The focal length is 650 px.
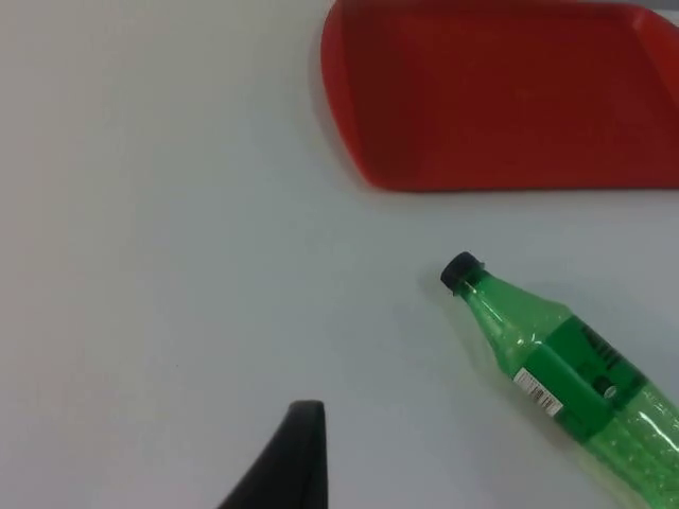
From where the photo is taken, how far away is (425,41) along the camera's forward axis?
0.643 meters

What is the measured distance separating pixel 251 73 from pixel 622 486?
44.5 centimetres

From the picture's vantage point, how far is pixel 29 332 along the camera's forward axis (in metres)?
0.428

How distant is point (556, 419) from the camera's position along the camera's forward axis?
40.9 centimetres

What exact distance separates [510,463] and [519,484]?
13 mm

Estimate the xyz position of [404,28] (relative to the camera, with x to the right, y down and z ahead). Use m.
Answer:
(0.061, -0.237, 0.651)

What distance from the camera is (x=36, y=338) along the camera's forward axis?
42.6 cm

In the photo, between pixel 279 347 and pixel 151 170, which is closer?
pixel 279 347

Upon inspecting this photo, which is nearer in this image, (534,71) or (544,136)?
(544,136)

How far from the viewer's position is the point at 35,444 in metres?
0.389

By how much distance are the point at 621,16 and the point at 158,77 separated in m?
0.483

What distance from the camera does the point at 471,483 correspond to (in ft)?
1.337

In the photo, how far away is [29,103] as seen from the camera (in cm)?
54.1

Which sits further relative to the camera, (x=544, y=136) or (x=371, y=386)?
(x=544, y=136)

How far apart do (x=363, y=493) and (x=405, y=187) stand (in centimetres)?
24.5

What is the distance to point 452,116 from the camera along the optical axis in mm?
588

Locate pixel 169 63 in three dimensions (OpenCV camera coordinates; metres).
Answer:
(-0.157, -0.183, 0.588)
